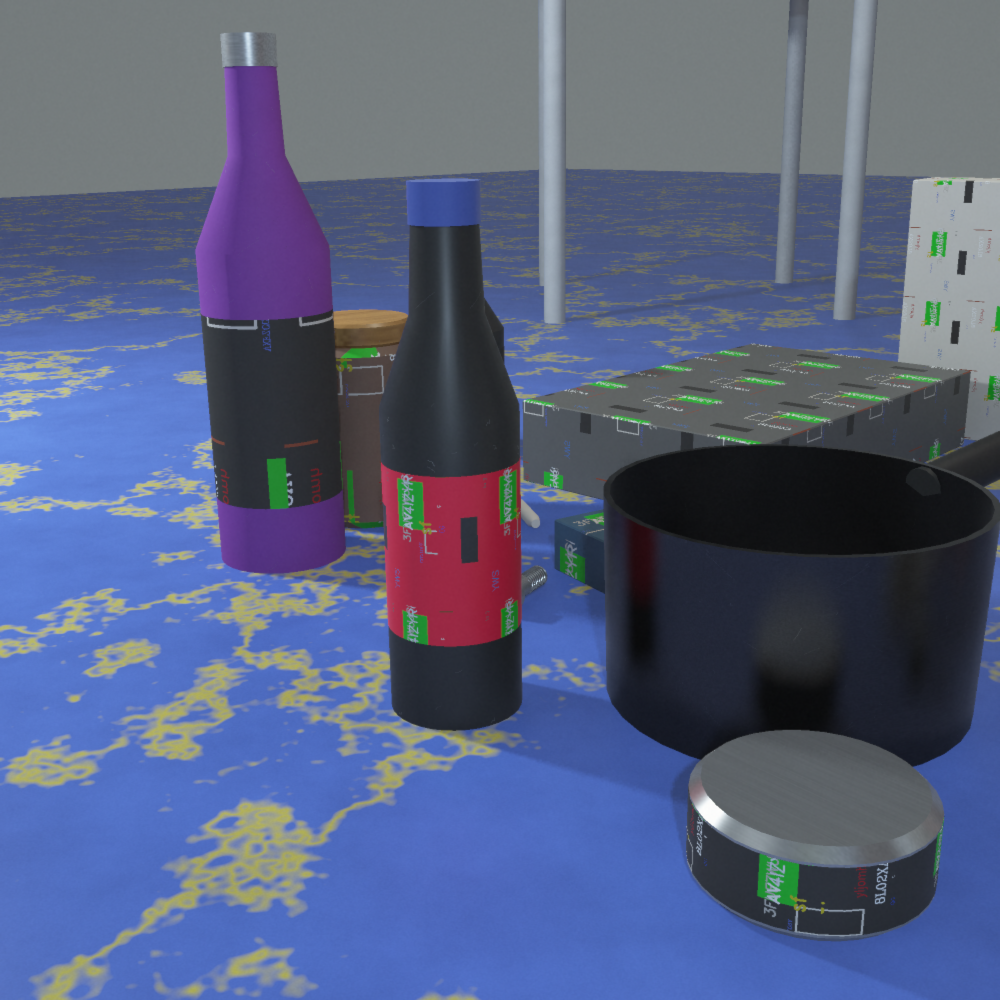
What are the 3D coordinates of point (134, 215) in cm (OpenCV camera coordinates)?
(-109.5, -85.3, 367.1)

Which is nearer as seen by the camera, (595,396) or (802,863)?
(802,863)

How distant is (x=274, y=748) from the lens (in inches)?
20.51

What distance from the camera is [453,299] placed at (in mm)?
493

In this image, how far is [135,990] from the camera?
1.234 feet

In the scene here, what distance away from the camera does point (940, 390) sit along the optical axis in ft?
3.052

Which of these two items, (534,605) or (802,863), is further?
(534,605)

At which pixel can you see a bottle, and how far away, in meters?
[451,481], 0.500 meters

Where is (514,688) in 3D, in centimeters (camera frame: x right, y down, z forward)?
(0.6, 8.4, 54.5)

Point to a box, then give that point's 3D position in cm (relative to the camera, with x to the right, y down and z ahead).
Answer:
(742, 411), at (16.7, -6.1, 84.2)

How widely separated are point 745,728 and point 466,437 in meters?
0.162

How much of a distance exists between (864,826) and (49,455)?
0.781m

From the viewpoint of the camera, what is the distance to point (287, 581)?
0.711 metres

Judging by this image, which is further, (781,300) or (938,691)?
(781,300)

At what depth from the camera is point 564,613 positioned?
0.659 m

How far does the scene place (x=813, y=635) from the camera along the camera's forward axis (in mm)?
471

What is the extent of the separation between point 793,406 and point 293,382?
35.9 cm

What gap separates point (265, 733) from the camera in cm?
53.4

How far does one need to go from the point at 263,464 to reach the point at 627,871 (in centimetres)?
36.0
